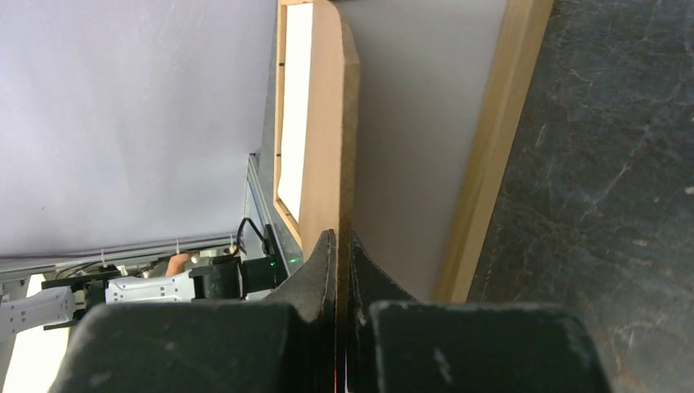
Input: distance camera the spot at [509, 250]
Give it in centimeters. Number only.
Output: 20.8
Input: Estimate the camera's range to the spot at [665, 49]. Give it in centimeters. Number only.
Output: 13.5
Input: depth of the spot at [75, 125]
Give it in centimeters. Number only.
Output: 66.5
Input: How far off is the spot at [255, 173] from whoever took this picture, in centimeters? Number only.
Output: 81.7
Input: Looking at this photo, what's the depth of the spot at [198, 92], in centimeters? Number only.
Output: 70.9
